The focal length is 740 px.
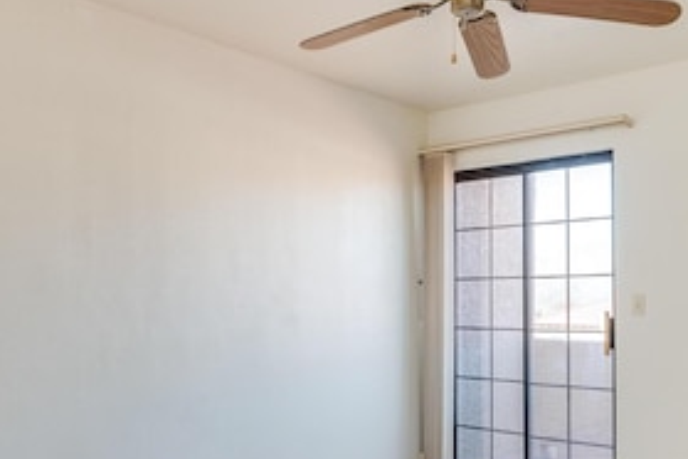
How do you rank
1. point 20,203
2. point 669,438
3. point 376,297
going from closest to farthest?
point 20,203
point 669,438
point 376,297

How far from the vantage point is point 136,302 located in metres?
3.43

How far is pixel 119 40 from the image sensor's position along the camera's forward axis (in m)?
3.48

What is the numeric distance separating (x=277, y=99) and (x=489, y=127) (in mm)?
1444

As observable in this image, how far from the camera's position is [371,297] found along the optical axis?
459cm

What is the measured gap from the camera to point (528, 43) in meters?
3.71

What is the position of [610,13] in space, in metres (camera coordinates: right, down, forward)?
(0.83, -0.66, 2.32)

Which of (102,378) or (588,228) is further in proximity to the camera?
(588,228)

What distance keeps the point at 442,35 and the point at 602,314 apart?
72.7 inches

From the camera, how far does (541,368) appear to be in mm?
4460

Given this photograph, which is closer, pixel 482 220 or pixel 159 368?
pixel 159 368

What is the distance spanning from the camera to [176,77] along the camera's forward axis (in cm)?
368

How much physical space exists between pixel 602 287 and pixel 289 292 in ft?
5.94

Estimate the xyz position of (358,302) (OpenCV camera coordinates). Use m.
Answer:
(0.10, 0.46, 4.51)

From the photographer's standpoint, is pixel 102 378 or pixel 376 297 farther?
pixel 376 297

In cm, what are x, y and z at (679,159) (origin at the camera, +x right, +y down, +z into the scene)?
(180, -37, 390)

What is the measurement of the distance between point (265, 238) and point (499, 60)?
1.74 metres

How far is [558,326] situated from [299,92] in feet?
6.76

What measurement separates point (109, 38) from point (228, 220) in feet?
3.25

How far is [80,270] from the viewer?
3244 mm

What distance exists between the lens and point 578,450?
14.0 feet

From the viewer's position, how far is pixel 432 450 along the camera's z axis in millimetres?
4712

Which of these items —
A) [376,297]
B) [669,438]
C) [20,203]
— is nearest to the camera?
[20,203]
